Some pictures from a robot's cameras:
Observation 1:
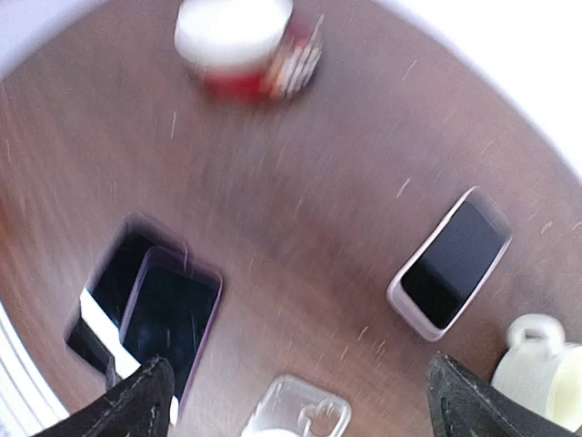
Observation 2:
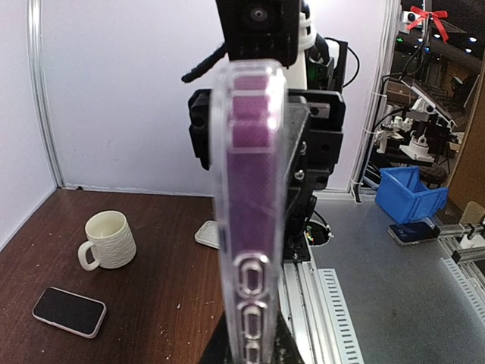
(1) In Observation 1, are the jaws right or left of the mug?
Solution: left
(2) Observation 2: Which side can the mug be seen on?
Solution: left
